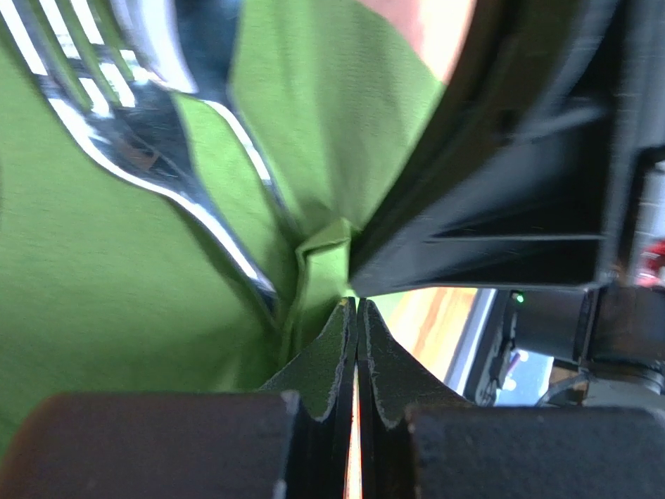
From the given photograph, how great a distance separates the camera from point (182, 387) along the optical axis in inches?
4.52

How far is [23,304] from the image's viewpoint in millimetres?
82

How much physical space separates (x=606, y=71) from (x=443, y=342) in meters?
0.229

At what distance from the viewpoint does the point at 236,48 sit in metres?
0.113

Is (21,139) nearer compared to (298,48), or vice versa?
(21,139)

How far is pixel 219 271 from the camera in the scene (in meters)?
0.120

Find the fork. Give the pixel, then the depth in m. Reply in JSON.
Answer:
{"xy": [129, 132], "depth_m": 0.093}

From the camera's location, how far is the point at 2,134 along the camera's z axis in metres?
0.076

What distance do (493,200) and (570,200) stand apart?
0.075 ft

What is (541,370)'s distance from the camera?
1.758ft

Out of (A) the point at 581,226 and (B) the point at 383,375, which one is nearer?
(B) the point at 383,375

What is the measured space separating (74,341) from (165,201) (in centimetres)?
3.4

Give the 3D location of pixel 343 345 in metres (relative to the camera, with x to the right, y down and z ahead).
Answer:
(0.003, 0.021, 0.101)

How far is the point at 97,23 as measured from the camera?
0.281 ft

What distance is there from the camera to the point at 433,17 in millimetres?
207

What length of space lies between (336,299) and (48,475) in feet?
0.383

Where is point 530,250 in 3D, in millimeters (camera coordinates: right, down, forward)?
(64, 0, 143)

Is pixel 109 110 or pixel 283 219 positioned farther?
pixel 283 219
